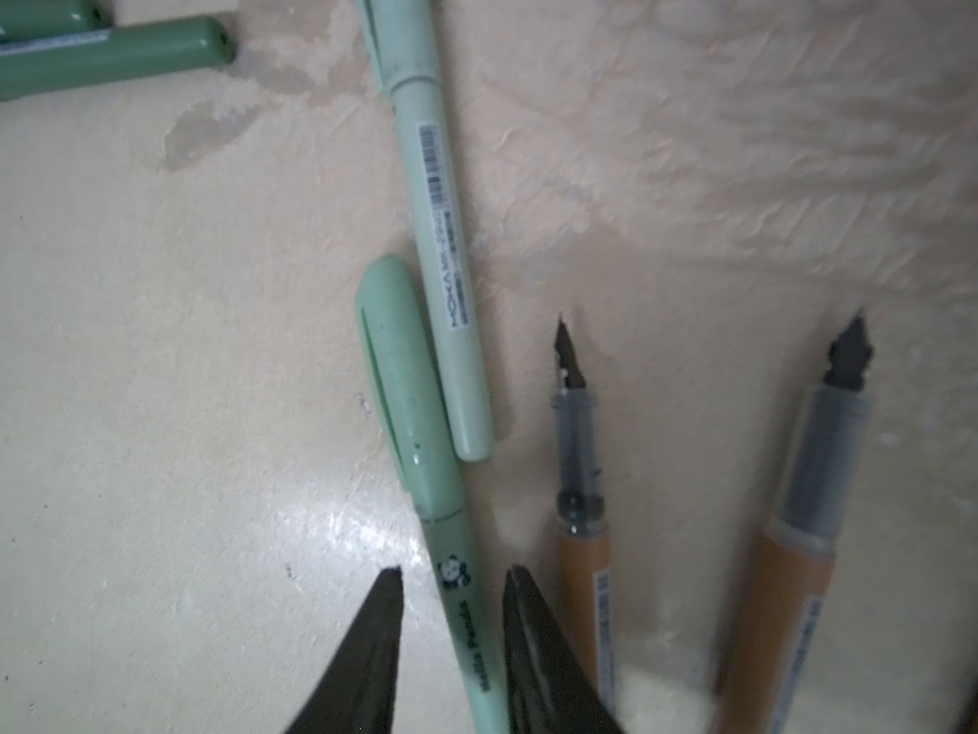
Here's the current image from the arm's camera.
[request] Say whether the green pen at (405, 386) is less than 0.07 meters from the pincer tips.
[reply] Yes.
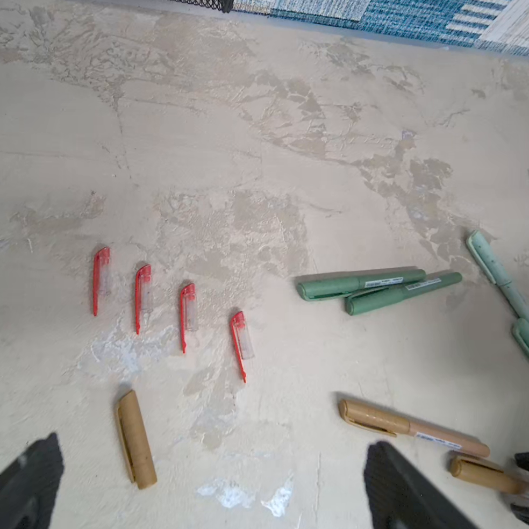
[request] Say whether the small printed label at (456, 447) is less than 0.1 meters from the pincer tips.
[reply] No.
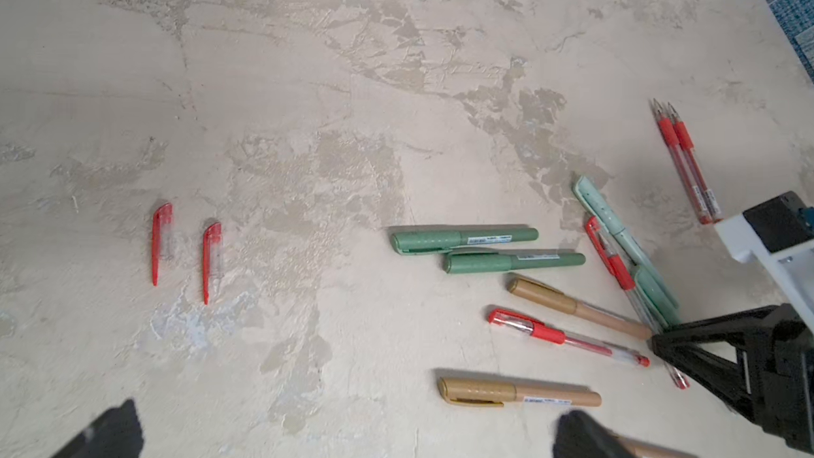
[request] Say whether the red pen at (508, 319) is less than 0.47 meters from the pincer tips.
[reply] Yes.
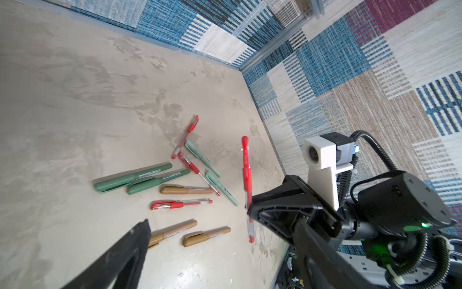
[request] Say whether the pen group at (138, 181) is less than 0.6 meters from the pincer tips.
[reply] Yes.
